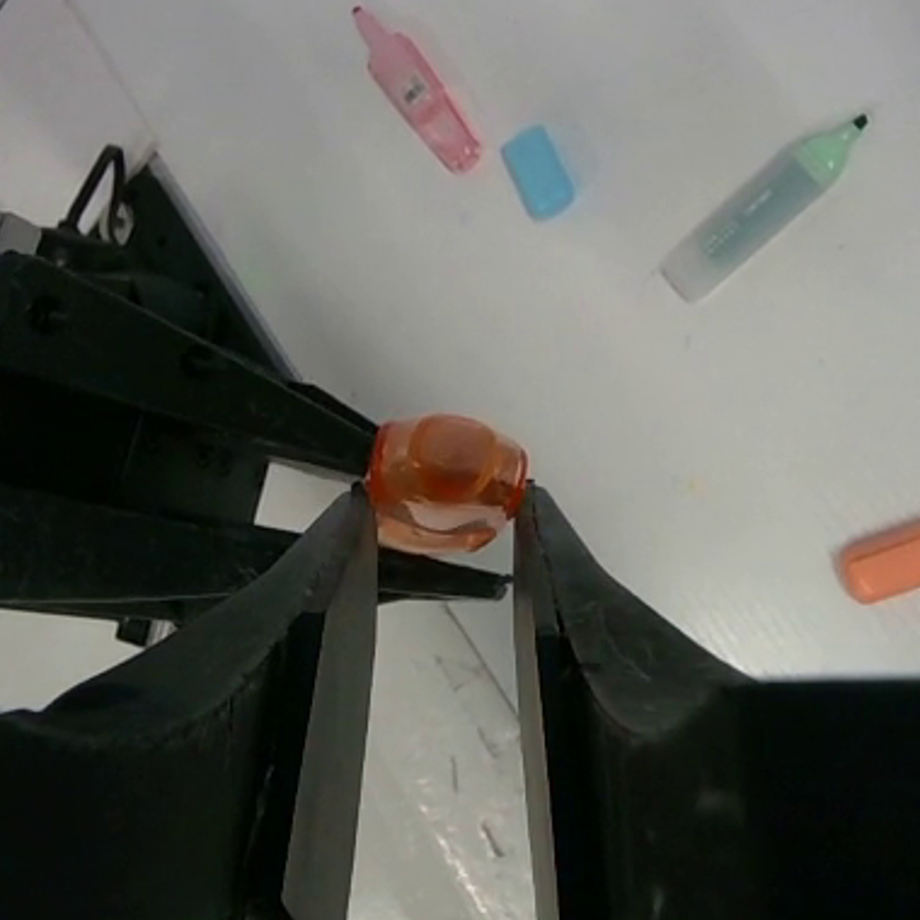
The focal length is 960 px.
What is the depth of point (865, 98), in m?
0.395
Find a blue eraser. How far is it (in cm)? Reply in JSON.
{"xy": [538, 170], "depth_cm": 44.9}
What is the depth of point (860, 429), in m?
0.398
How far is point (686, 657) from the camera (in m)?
0.083
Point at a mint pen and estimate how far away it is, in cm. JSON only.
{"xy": [768, 207], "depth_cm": 40.4}
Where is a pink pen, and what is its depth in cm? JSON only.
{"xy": [417, 90], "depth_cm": 48.6}
